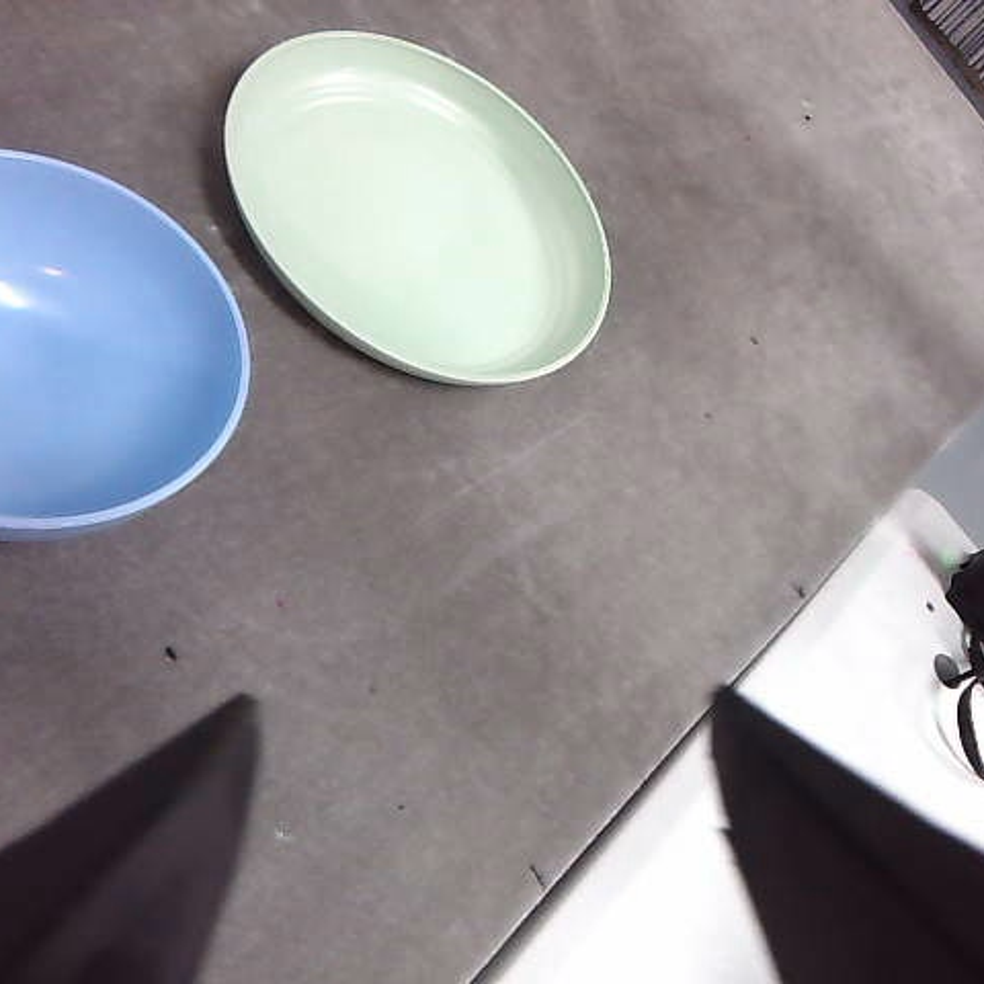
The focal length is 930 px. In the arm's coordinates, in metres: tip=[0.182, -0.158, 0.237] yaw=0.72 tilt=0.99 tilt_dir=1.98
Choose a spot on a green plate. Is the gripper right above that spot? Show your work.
Green plate: at (417, 199)
Spot straight below the gripper: (197, 928)
Error right in the picture ≈ 0.050 m
Error up in the picture ≈ 0.335 m
Picture right, in the arm's axes = (cos(yaw), sin(yaw)) = (cos(0.72), sin(0.72)) = (0.752, 0.659)
Picture up, in the arm's axes = (-sin(yaw), cos(yaw)) = (-0.659, 0.752)
Move = error right × picture right + error up × picture up = 0.050 × (0.752, 0.659) + 0.335 × (-0.659, 0.752) = (-0.183, 0.285) m
Goal = tip + move = (0.182, -0.158) + (-0.183, 0.285) = (-0.001, 0.127) m
Distance to move = √((-0.183)² + 0.285²) = 0.339 m
Lined up (within 0.02 m)? 0.339 ≥ 0.02, so no
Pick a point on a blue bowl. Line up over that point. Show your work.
Blue bowl: at (19, 339)
Spot straight below the gripper: (197, 928)
Error right in the picture ≈ -0.096 m
Error up in the picture ≈ 0.184 m
Picture right, in the arm's axes = (cos(yaw), sin(yaw)) = (cos(0.72), sin(0.72)) = (0.752, 0.659)
Picture up, in the arm's axes = (-sin(yaw), cos(yaw)) = (-0.659, 0.752)
Move = error right × picture right + error up × picture up = -0.096 × (0.752, 0.659) + 0.184 × (-0.659, 0.752) = (-0.193, 0.075) m
Goal = tip + move = (0.182, -0.158) + (-0.193, 0.075) = (-0.011, -0.083) m
Distance to move = √((-0.193)² + 0.075²) = 0.207 m
Lined up before moving (within 0.02 m)? 0.207 ≥ 0.02, so no
